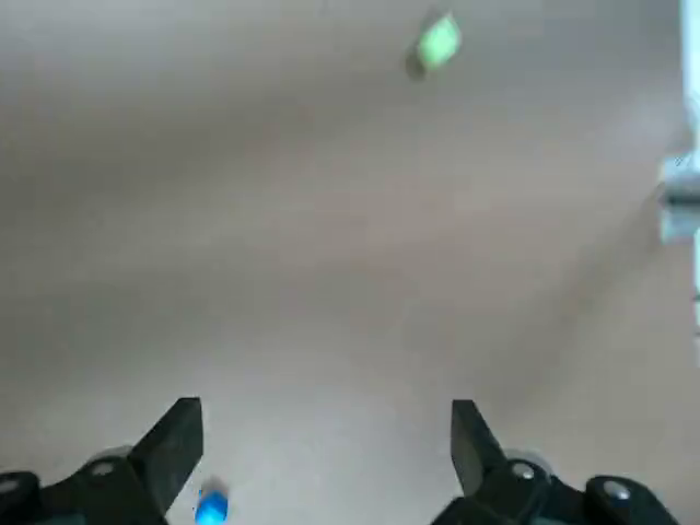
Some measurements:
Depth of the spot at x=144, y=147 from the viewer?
about 322 millimetres
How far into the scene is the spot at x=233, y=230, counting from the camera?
about 347 millimetres
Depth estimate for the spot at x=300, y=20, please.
about 321 millimetres
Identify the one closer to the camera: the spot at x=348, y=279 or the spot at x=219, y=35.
the spot at x=219, y=35
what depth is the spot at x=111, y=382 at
about 358 millimetres
